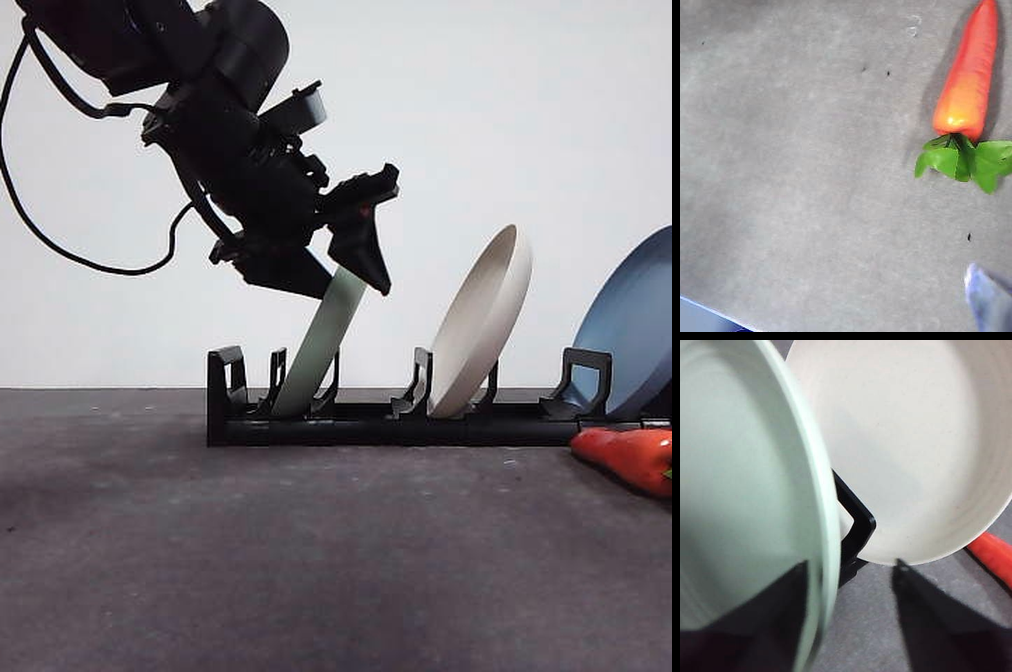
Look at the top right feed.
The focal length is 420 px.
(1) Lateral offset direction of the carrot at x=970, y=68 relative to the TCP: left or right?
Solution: Right.
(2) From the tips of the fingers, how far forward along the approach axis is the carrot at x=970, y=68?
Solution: 23.7 cm.
